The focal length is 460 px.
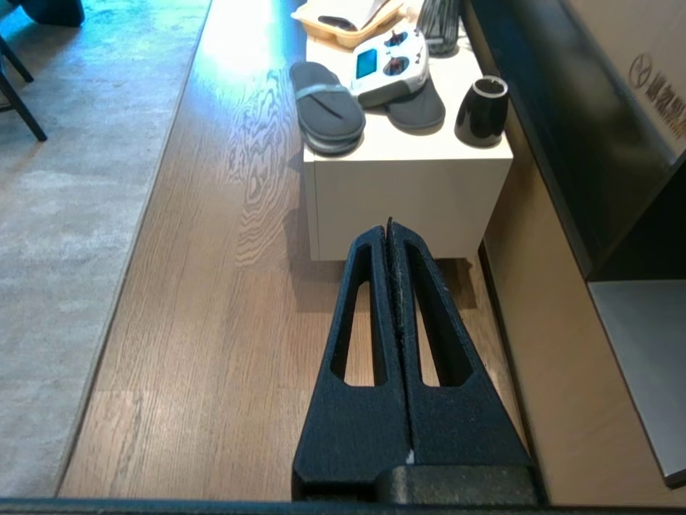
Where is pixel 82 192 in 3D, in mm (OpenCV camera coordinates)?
(-751, -189, 1322)

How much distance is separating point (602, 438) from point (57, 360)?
106.6 centimetres

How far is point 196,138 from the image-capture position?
1.474m

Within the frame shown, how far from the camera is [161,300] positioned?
3.639ft

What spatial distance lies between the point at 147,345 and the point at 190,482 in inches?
12.76

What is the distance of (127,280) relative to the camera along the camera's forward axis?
1.143 meters

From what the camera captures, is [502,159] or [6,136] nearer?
[502,159]

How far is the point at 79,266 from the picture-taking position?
3.816 ft

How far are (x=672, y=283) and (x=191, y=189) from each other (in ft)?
3.829

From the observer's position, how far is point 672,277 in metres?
0.703

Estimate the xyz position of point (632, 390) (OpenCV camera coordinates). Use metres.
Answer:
(0.375, 0.172, 0.586)

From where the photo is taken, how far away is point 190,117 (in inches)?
60.44

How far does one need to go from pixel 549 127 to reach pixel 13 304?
1239mm

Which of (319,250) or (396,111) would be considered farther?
(319,250)

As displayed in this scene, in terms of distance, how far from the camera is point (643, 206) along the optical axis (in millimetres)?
583

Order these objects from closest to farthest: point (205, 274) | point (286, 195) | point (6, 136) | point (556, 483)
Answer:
point (556, 483) → point (205, 274) → point (286, 195) → point (6, 136)

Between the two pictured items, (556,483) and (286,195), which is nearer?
(556,483)

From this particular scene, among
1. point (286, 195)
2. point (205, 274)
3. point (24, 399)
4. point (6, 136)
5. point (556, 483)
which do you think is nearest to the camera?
point (556, 483)

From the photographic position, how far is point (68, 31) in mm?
1885

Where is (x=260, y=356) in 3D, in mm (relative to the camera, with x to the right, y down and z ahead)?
(-185, 219, 1021)

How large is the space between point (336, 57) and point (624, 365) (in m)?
0.815

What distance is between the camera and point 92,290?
3.669 feet

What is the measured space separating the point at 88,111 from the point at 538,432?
1.634 metres
